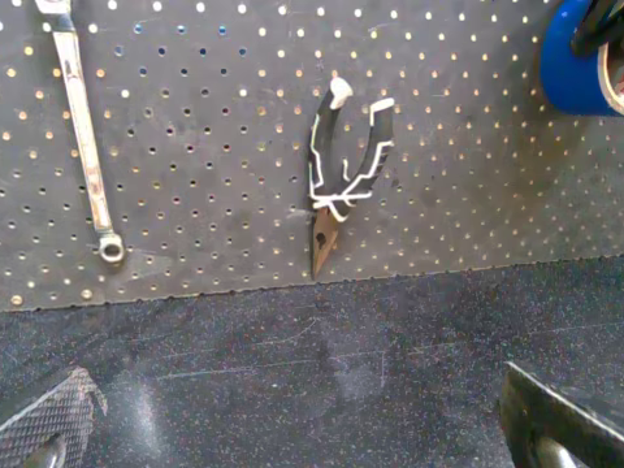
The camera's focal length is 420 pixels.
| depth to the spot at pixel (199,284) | 36.0 centimetres |
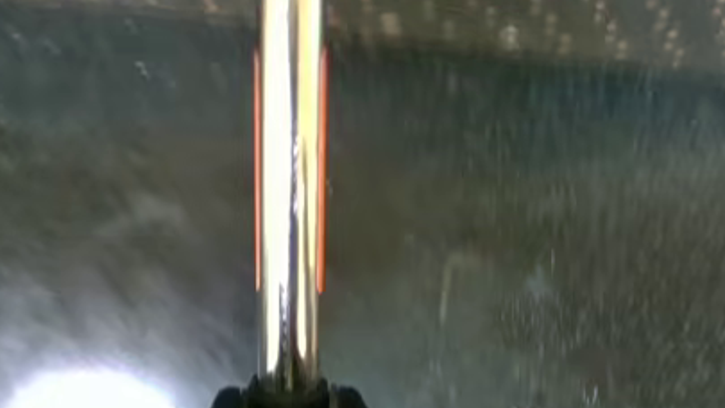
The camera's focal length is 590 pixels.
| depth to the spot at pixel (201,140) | 24.7 centimetres |
